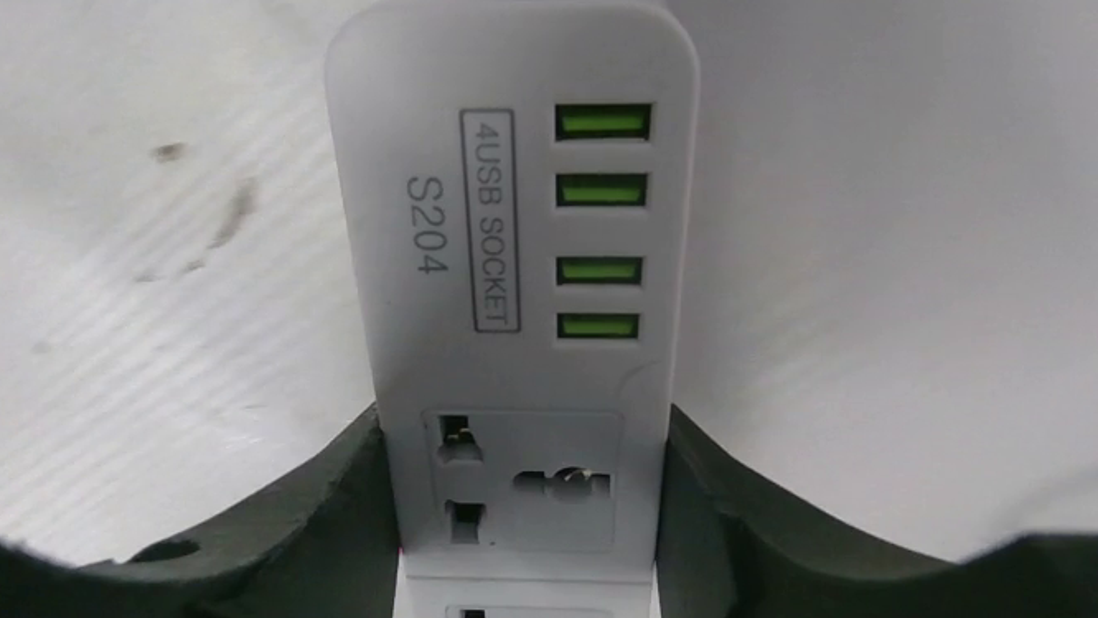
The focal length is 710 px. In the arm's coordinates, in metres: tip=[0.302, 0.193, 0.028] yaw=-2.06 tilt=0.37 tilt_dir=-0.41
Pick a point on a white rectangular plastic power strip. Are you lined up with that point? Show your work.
White rectangular plastic power strip: pixel (513, 172)
Spot straight below the gripper: (531, 411)
Offset right in the picture ≈ -0.001 m
Offset up in the picture ≈ 0.059 m
Picture right, in the arm's axes = (cos(yaw), sin(yaw)) = (cos(-2.06), sin(-2.06)) = (-0.470, -0.883)
Picture up, in the arm's axes = (-sin(yaw), cos(yaw)) = (0.883, -0.470)
Move = offset right × picture right + offset up × picture up = -0.001 × (-0.470, -0.883) + 0.059 × (0.883, -0.470) = (0.053, -0.027) m
Goal = tip + move = (0.302, 0.193) + (0.053, -0.027) = (0.355, 0.166) m
Distance to move = √(0.053² + (-0.027)²) = 0.059 m
Lined up (within 0.02 m)? 0.059 ≥ 0.02, so no
